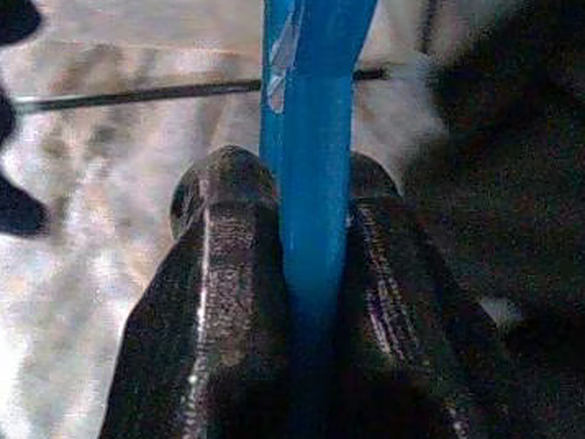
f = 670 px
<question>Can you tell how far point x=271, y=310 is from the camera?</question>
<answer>About 0.063 meters.</answer>
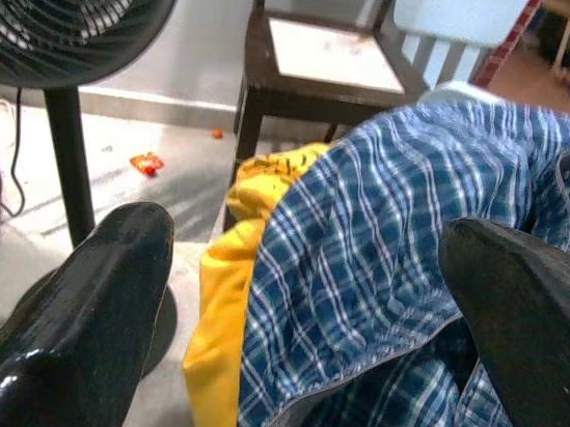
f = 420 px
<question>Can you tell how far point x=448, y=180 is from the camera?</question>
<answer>About 0.238 meters.</answer>
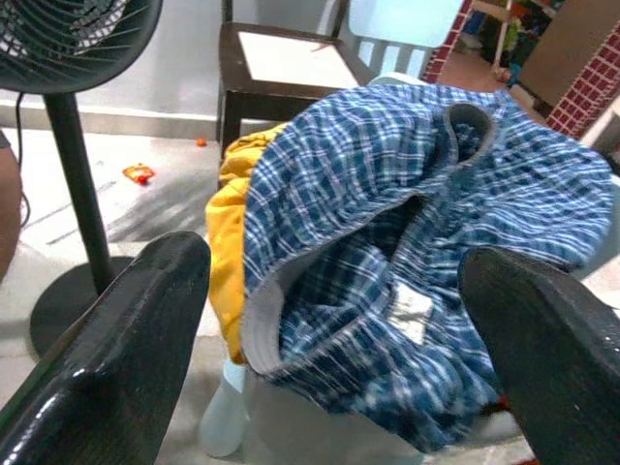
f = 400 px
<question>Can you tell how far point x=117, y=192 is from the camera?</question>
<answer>About 1.100 meters.</answer>
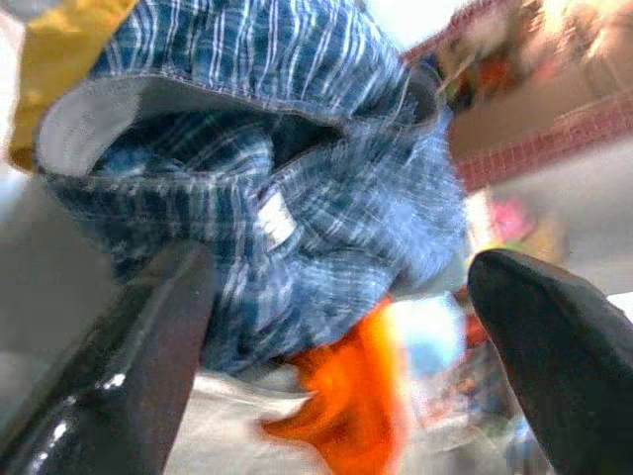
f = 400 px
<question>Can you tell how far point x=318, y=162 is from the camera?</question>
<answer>About 0.272 meters.</answer>
